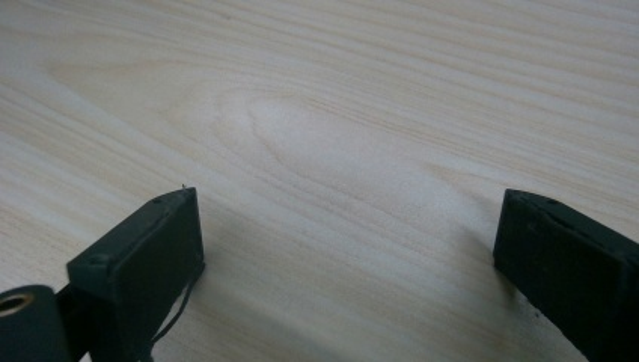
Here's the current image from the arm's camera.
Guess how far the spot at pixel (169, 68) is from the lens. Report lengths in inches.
The spot at pixel (169, 68) appears at a camera distance of 5.4 inches.

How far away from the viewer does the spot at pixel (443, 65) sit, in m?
The range from the camera to the spot at pixel (443, 65) is 0.138 meters.

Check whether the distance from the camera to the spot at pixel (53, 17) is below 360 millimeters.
Yes.

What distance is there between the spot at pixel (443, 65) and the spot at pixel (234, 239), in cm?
The real-world distance between the spot at pixel (443, 65) and the spot at pixel (234, 239) is approximately 10.9 centimeters.

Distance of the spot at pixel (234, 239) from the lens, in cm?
Relative to the camera, the spot at pixel (234, 239) sits at a depth of 10.3 centimeters.

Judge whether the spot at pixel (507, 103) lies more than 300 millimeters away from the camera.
No.

